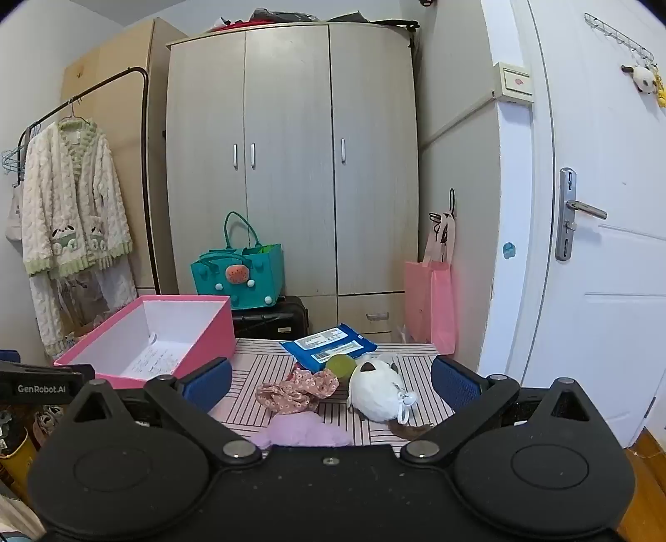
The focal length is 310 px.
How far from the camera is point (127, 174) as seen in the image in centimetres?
116.1

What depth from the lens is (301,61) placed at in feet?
3.339

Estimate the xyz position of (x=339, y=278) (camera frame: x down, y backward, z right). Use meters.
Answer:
(-0.044, -1.305, 0.046)

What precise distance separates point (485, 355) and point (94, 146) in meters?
1.651

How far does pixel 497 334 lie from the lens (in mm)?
677

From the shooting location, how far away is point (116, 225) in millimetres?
1129

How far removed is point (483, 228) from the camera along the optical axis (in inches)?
27.33

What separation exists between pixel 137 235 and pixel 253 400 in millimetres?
1220

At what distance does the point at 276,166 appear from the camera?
1.151 metres

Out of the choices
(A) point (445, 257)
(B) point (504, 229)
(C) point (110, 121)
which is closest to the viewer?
(B) point (504, 229)

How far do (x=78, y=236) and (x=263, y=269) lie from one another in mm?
802

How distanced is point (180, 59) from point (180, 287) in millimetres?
1041

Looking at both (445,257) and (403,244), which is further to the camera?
(403,244)

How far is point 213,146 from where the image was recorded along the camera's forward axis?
3.628 feet

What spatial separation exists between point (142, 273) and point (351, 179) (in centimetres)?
109.0

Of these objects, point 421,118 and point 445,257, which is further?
point 421,118

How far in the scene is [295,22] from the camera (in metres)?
0.947

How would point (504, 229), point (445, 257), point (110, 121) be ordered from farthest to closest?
1. point (110, 121)
2. point (445, 257)
3. point (504, 229)

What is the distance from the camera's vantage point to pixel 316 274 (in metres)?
1.293

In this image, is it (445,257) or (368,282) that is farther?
(368,282)

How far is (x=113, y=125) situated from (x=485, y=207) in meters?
1.589

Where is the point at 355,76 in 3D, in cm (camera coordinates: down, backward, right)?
(-86.4, -105.3, 11.1)

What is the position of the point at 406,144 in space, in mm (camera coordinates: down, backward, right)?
(-594, -1153, 320)
